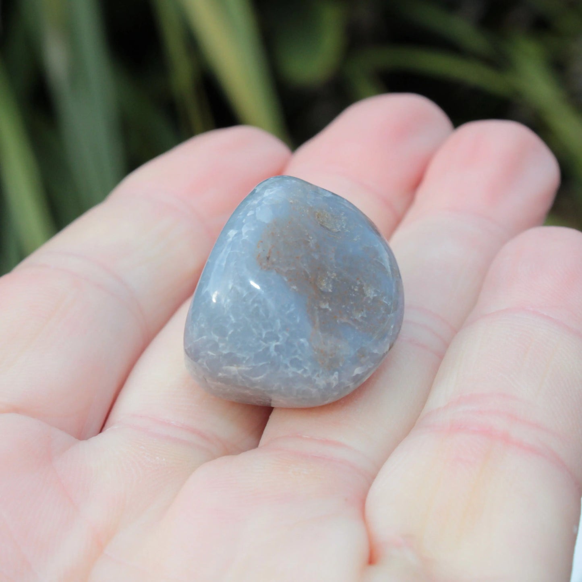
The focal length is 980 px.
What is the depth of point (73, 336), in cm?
13.1
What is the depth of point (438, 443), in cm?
11.5
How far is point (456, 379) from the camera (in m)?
0.122
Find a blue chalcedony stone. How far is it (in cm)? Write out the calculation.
Pixel: (294, 299)
Edge pixels: (238, 401), (346, 200)
Size in the image = √((346 − 238)² + (401 − 200)²) = 228 px
True size ≈ 2.9 cm
Depth = focal length × true size / size in the image = 980 × 2.9 / 228 = 12.5 cm
